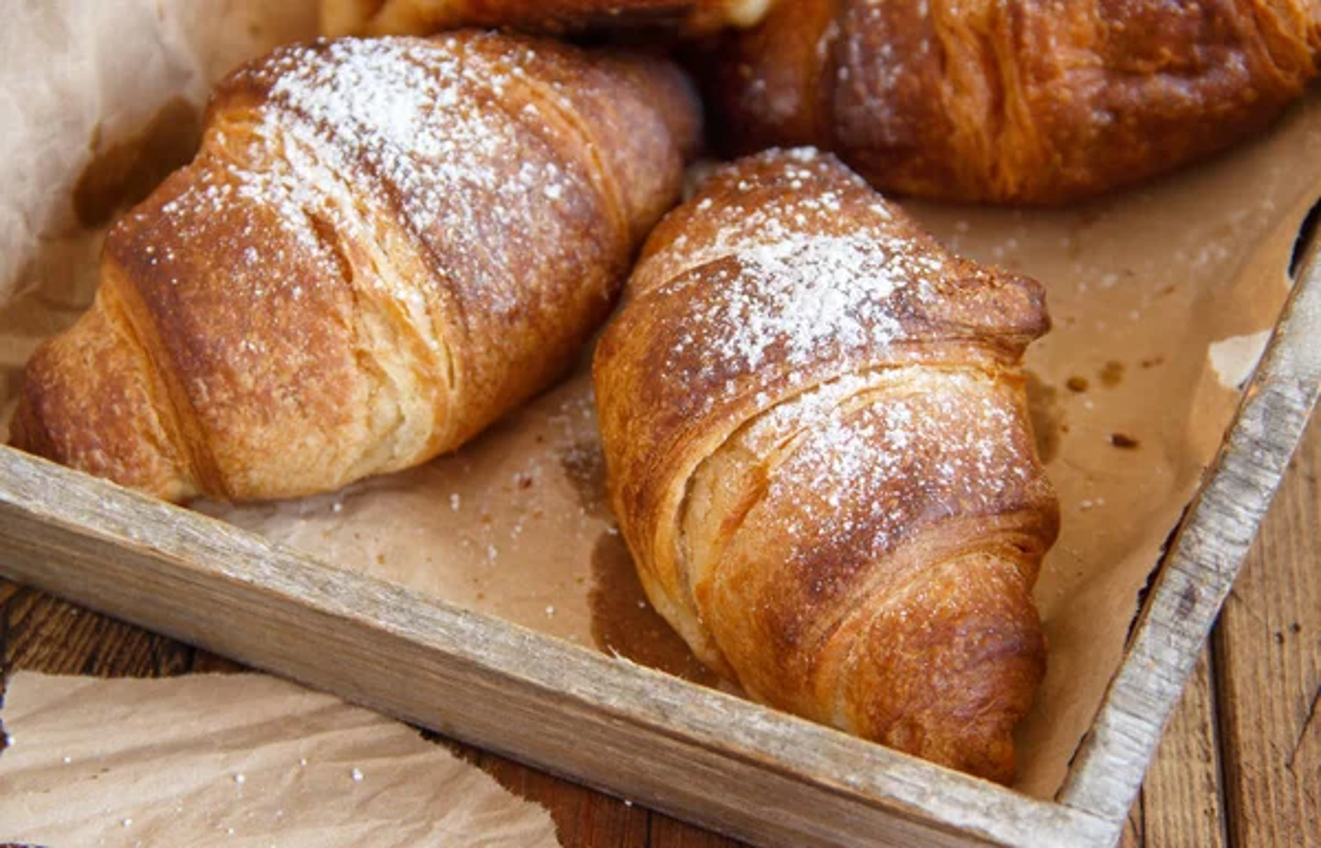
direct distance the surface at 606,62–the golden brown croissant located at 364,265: 69 mm
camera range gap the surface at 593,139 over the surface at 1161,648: 76 mm
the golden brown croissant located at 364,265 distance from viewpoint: 371 mm
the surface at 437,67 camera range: 390 mm
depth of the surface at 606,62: 406 mm
